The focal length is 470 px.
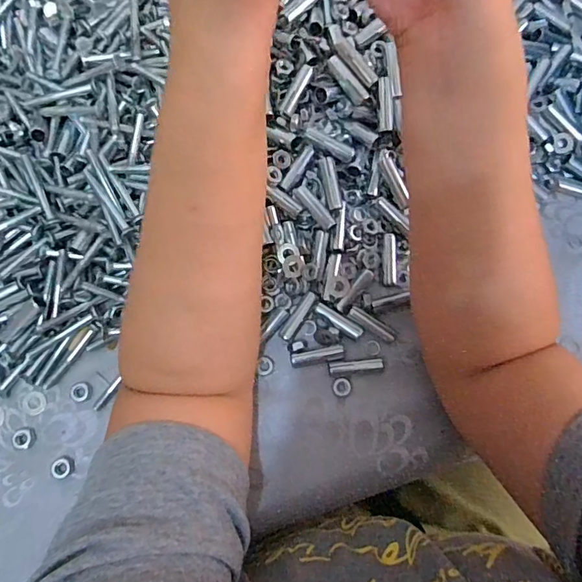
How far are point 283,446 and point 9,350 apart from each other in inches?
8.04

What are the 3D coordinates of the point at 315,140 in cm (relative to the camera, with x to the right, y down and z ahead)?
(1.8, -11.2, 35.0)

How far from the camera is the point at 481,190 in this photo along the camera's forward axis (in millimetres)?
238

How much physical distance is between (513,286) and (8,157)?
36.5cm

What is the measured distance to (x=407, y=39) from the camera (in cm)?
21.4

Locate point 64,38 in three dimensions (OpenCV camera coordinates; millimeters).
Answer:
(-173, -193, 361)

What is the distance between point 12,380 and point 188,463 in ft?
0.569

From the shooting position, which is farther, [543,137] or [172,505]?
[543,137]

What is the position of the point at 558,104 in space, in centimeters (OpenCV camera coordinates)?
(22.4, -15.6, 39.6)

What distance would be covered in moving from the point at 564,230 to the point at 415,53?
24.3 cm

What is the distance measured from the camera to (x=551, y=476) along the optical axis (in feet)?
0.794

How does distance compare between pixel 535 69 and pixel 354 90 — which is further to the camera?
pixel 535 69

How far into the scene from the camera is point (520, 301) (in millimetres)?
261

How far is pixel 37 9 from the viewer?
0.370m

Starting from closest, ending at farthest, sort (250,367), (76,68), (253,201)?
(253,201) < (250,367) < (76,68)

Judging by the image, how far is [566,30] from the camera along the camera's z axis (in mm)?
418

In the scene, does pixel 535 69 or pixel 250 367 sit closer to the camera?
pixel 250 367

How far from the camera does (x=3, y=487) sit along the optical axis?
1.043 ft

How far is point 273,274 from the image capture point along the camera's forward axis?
355 millimetres

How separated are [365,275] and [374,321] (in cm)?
3.6

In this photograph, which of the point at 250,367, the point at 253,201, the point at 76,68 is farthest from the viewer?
the point at 76,68

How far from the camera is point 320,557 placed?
0.977ft

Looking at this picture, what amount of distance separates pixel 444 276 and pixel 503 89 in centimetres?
10.1
